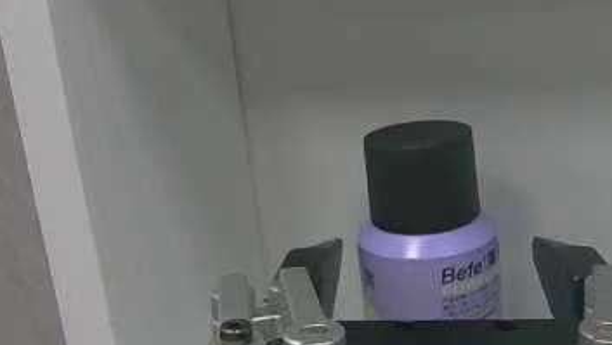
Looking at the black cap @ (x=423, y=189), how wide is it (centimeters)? Somewhere near 3 centimeters.
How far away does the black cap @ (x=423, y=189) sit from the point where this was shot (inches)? Its depth is about 7 inches.
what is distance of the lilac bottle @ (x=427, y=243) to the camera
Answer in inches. Roughly 8 inches from the viewpoint.
